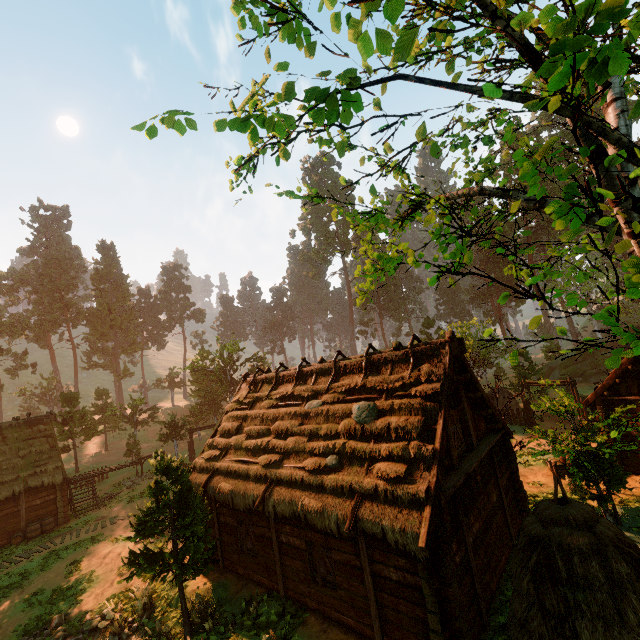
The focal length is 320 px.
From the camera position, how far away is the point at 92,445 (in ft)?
154

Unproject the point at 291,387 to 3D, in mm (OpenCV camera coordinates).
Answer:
(-1347, 3190, 15125)

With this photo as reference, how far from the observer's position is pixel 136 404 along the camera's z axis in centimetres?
4162

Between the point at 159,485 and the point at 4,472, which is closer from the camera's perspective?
the point at 159,485

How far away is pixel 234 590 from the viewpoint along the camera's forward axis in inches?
493

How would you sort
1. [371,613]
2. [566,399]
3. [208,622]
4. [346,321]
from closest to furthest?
[371,613], [208,622], [566,399], [346,321]

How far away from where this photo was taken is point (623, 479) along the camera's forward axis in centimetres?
1157

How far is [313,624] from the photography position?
9.84 meters

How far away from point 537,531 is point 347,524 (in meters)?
4.47

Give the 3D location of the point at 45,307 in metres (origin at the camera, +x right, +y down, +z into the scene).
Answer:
(-50.91, -2.32, 59.34)

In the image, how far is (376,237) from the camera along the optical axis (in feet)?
235

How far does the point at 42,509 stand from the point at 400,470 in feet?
89.4

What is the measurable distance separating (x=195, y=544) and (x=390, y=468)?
7643mm

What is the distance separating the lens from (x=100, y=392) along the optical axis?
45.2m

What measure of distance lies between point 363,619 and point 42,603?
1520 centimetres

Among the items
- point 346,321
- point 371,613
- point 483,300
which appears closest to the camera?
point 371,613

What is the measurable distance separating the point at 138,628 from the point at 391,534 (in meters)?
11.6

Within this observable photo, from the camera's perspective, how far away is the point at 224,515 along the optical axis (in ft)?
45.1

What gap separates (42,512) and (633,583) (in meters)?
31.4

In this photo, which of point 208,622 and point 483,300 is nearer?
point 208,622

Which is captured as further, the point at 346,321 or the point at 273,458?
the point at 346,321

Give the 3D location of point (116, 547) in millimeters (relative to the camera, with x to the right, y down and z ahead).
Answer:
(-11288, 12619, 17750)

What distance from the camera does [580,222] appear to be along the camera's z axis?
332cm
